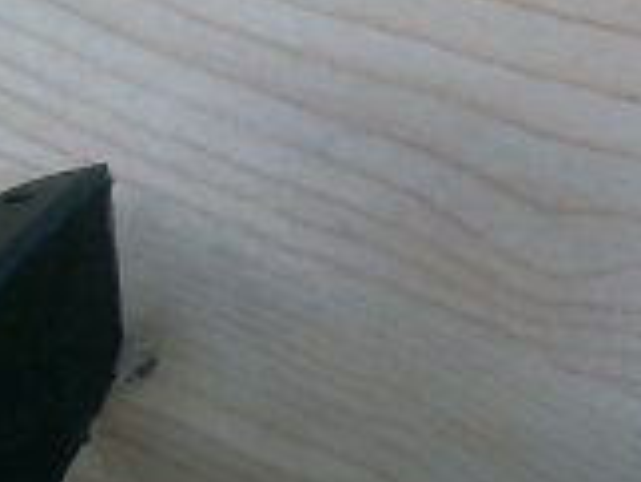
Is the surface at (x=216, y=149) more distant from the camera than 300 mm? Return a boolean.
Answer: False
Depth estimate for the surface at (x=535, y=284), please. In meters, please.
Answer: 0.104 m.
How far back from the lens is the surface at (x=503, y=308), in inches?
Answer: 4.1 in.
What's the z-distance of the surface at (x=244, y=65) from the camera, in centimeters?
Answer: 12.0 cm.
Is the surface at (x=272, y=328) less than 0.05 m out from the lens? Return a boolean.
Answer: False
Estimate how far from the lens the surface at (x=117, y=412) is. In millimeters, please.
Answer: 103 mm.
